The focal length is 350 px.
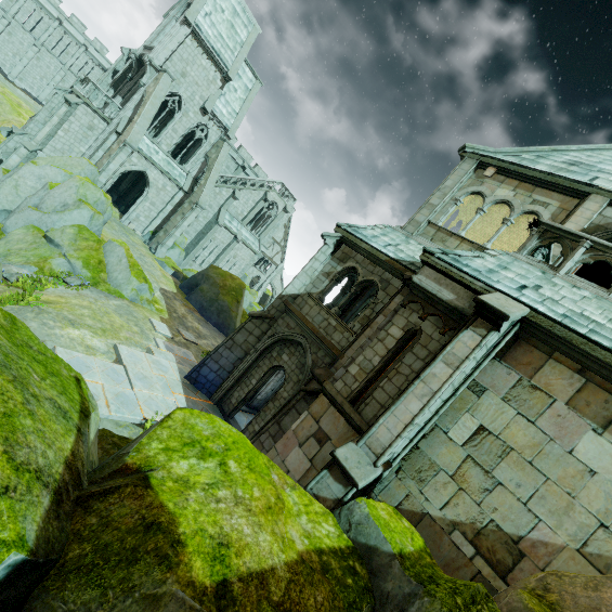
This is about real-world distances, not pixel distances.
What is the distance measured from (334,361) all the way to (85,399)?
28.2ft

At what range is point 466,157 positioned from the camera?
44.0 feet

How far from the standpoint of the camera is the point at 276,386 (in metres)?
15.8

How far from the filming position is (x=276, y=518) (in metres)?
3.08

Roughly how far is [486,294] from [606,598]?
15.6 ft

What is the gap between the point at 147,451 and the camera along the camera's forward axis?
2992mm

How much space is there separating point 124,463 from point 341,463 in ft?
16.5

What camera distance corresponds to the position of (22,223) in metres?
18.4

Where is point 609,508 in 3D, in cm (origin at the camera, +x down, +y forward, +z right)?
(325, 590, 489)

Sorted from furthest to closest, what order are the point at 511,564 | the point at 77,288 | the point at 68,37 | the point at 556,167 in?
the point at 68,37
the point at 77,288
the point at 556,167
the point at 511,564

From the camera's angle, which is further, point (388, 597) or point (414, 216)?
point (414, 216)

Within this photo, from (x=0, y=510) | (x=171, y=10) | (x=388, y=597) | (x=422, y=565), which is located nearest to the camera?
(x=0, y=510)

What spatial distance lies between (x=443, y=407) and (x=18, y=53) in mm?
66857

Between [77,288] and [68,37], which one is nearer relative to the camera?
[77,288]

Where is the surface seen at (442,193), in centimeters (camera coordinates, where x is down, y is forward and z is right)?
(-436, 1333, 524)

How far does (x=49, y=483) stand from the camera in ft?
6.70

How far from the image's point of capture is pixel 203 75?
2776 centimetres

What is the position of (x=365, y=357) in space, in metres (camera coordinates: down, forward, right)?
(1.30, 8.91, 1.50)

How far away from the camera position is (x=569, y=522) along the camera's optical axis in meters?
6.05

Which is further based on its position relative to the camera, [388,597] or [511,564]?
[511,564]

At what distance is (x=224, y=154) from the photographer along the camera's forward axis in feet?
100

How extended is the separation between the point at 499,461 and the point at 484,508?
34.5 inches

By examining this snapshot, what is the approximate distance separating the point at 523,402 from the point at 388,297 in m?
5.38
